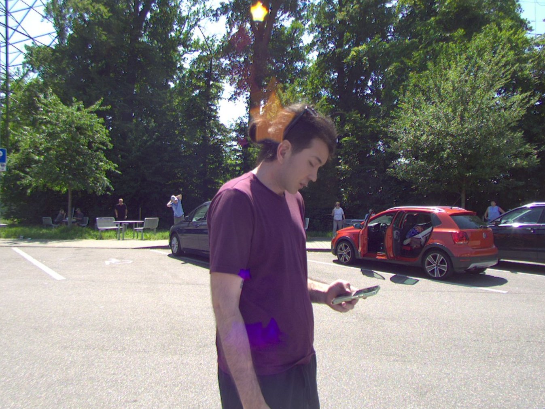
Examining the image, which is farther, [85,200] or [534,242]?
[85,200]

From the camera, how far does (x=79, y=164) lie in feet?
57.2

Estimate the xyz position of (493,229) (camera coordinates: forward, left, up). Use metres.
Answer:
(8.93, -4.66, -0.51)

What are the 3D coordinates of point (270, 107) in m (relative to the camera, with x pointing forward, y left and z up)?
(1.35, 0.01, 0.31)

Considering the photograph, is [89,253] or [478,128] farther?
[478,128]

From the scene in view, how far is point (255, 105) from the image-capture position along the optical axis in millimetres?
1418

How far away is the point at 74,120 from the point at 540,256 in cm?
1714

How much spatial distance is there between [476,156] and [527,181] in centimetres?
556

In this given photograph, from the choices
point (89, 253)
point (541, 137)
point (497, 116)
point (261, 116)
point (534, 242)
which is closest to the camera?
point (261, 116)

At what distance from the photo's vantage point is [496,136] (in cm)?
1585

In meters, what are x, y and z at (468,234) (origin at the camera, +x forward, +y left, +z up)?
(8.27, -3.84, -0.56)

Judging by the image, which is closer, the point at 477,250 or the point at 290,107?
the point at 290,107

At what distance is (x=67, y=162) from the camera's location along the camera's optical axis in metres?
17.2

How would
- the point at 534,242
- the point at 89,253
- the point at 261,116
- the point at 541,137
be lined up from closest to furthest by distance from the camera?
the point at 261,116, the point at 534,242, the point at 89,253, the point at 541,137

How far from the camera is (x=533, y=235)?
982cm

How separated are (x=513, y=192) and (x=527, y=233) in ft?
40.4

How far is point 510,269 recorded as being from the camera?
389 inches

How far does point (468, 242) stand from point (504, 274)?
159 cm

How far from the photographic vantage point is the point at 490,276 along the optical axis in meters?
8.81

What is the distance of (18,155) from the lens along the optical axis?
28.0 meters

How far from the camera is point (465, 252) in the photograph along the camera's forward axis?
8252 mm

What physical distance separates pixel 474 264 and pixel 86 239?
538 inches

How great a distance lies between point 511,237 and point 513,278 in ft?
6.13
